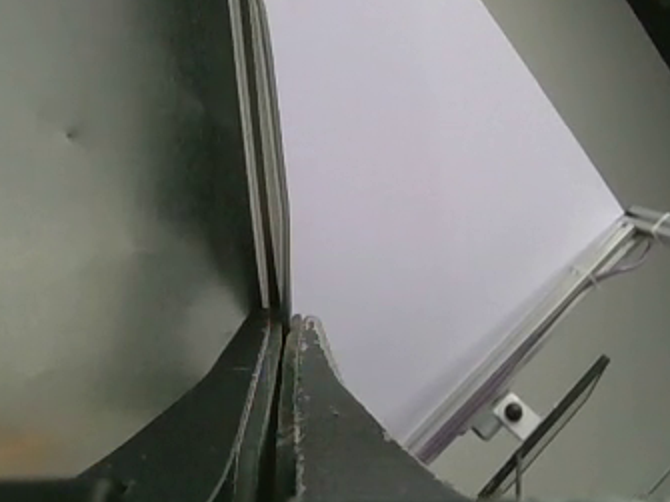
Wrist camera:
The distance between the camera and the spot at <493, 125> comes out to 864 mm.
The image puts the spot at <579, 85> at a depth of 2218 mm.
Looking through the camera, the spot at <547, 219> is about 918 mm away.
The direct distance between the spot at <397, 355> and the spot at <3, 301> works out to 728 mm.
The estimated depth of the spot at <153, 145> from the camera is 159 mm.
From the viewpoint of this photo, the spot at <397, 355> is 875 mm away.
Of the two, the spot at <553, 289> and the spot at <3, 301>, the one nearest the camera is the spot at <3, 301>.
